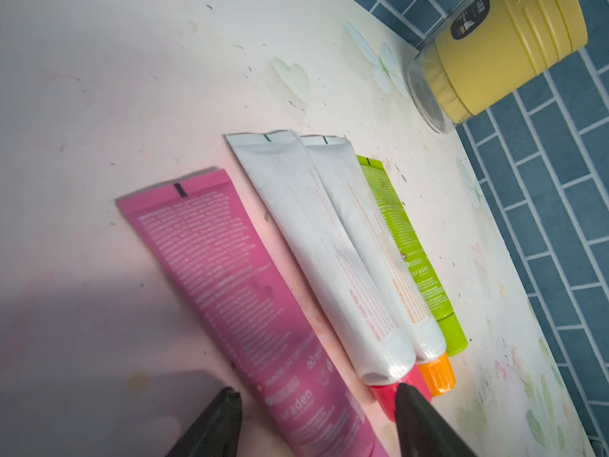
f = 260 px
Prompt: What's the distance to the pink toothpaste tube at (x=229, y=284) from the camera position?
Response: 4.0 inches or so.

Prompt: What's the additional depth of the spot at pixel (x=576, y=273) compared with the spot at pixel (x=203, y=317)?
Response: 11.9 inches farther.

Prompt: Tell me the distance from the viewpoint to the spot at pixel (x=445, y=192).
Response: The depth is 12.5 inches.

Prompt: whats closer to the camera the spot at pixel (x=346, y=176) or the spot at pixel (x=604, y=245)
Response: The spot at pixel (x=346, y=176), I think.

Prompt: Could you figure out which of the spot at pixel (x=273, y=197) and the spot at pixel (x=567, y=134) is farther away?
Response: the spot at pixel (x=567, y=134)

